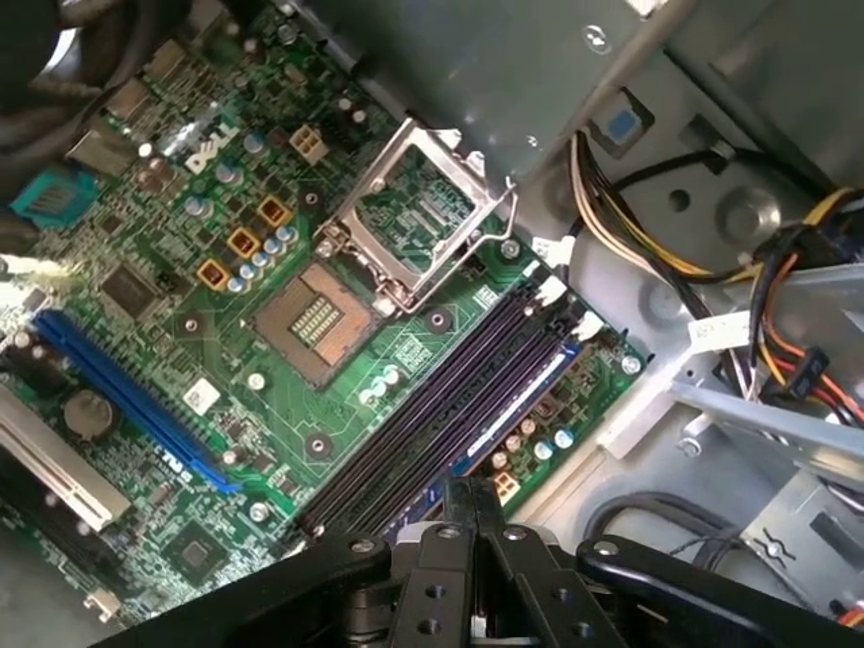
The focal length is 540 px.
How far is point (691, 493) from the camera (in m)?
0.25
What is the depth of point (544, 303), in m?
0.21
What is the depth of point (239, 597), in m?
0.09
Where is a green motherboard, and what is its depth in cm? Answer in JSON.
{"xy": [191, 276], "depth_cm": 22.8}
